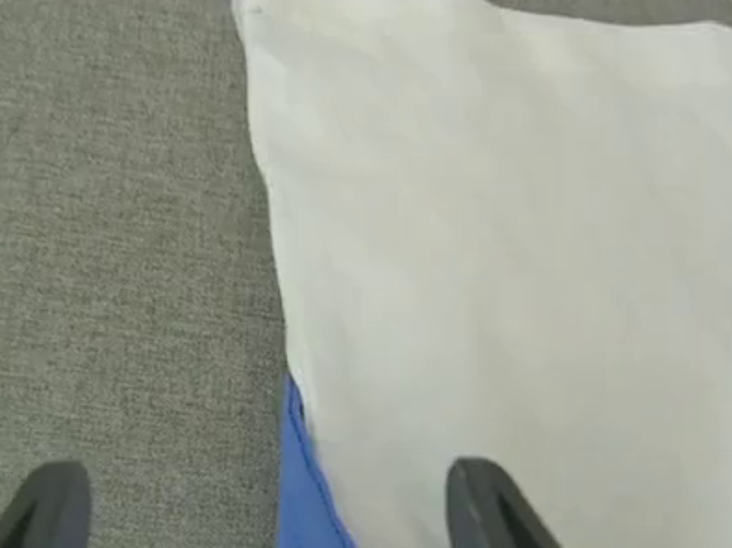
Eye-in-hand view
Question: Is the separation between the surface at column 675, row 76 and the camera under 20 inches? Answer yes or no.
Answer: yes

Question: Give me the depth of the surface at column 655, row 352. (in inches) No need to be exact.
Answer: 9

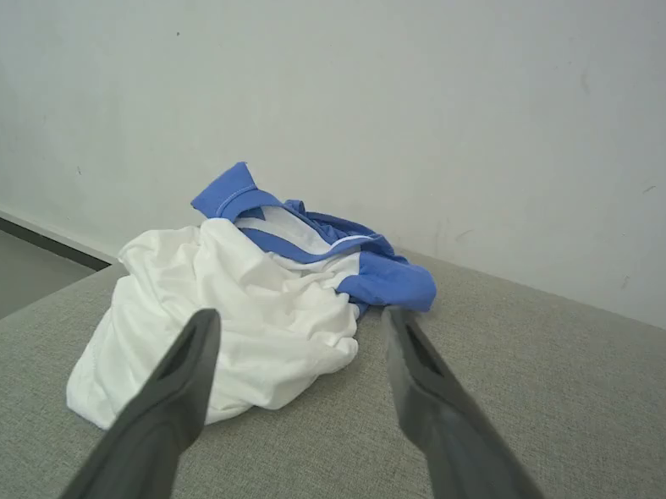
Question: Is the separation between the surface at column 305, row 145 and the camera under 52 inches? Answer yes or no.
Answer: yes

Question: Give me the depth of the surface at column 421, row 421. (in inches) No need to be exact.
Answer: 3

